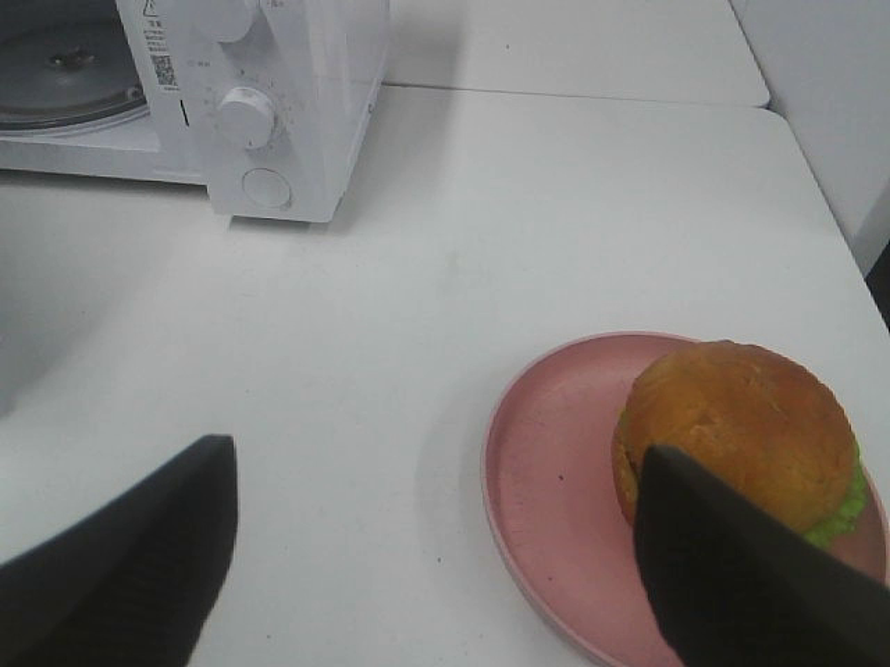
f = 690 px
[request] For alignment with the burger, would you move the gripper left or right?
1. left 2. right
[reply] 2
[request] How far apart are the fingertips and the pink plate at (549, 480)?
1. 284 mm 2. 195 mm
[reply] 1
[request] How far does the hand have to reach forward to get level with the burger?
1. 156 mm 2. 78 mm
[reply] 1
